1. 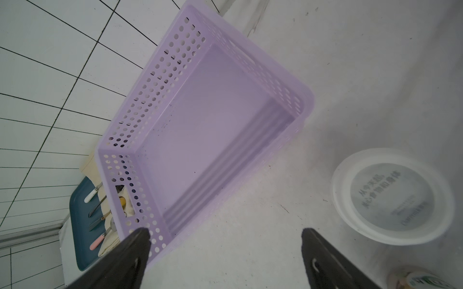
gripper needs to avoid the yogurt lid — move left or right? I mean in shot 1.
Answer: left
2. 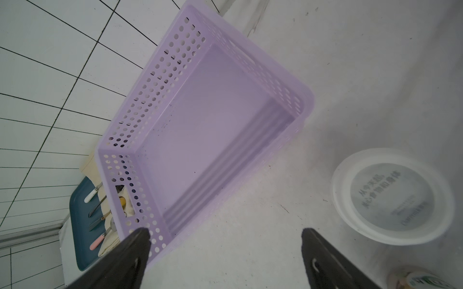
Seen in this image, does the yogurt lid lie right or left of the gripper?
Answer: right
